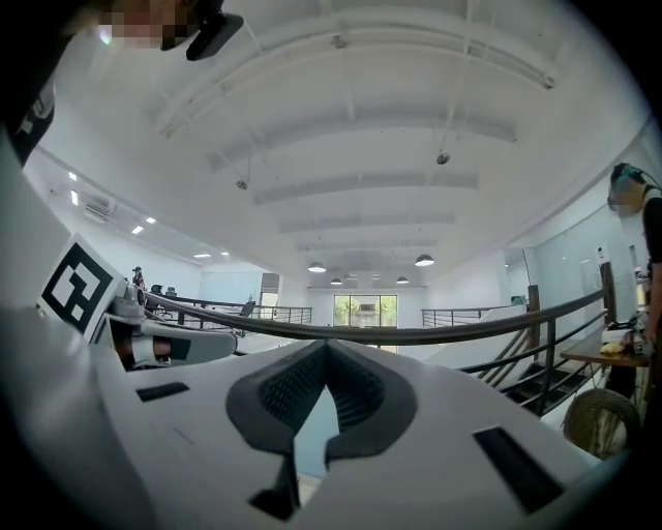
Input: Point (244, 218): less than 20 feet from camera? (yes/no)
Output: yes
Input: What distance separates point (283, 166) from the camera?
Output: Around 9.4 feet.
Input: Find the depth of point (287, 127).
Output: Point (287, 127) sits about 6.7 feet away.
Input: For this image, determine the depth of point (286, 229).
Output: 16.4 feet or so.
